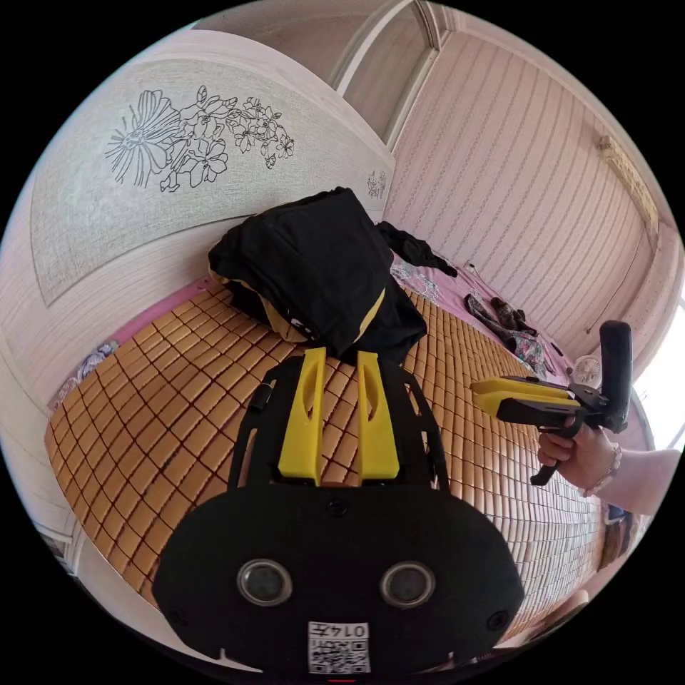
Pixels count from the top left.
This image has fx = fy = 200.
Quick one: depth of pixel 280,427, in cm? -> 7.4 cm
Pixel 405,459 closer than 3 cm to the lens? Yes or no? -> no
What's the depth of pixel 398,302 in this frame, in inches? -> 17.3 in
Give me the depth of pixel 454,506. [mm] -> 44 mm
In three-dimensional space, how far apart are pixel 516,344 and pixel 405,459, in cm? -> 84.9 cm
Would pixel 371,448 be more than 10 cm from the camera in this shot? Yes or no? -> no
